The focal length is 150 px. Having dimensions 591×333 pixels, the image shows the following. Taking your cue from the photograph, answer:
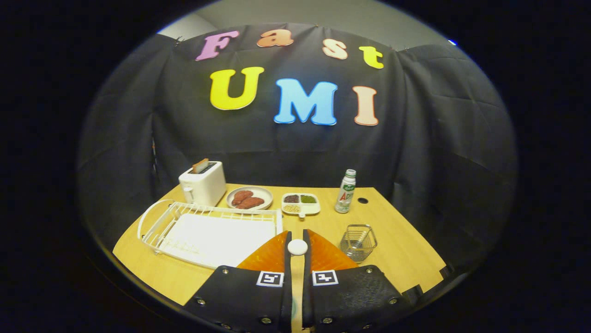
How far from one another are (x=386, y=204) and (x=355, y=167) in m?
0.37

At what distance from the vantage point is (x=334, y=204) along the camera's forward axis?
633mm

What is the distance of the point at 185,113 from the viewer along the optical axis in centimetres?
66.4

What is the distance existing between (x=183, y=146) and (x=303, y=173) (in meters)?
0.79

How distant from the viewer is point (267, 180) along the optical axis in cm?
88.2

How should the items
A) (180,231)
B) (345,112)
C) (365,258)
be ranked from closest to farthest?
(365,258)
(180,231)
(345,112)

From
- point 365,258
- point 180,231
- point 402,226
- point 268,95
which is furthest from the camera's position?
point 268,95

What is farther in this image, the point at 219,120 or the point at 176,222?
the point at 219,120

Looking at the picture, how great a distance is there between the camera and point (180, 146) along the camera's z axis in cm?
72.2

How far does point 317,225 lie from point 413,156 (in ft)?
2.67

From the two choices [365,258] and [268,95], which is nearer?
[365,258]

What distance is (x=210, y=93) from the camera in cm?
66.3

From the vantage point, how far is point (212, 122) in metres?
0.73

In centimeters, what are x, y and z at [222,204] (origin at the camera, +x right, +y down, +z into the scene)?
(-32.6, 15.3, 56.9)

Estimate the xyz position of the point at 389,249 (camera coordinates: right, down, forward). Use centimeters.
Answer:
(27.4, 27.0, 34.2)

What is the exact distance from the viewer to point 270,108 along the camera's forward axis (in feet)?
2.48

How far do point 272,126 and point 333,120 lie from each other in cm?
35.3

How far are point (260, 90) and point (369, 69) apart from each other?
0.76 metres

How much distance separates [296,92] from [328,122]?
10.74 inches

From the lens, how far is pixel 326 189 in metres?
0.79

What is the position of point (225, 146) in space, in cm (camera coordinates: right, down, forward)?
(-43.1, -17.0, 78.5)

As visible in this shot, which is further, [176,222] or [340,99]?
[340,99]

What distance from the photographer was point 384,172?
963 mm
